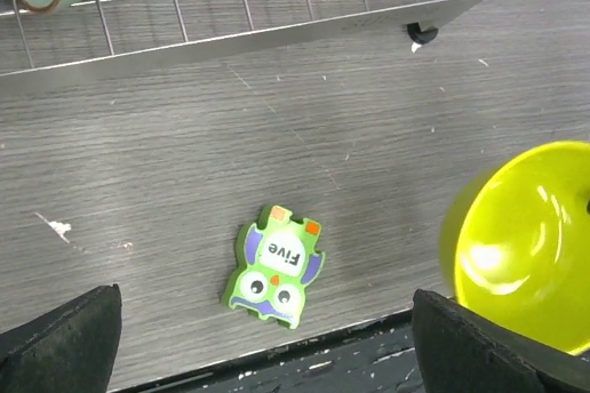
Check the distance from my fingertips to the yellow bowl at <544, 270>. 0.208 m
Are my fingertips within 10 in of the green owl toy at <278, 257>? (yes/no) Yes
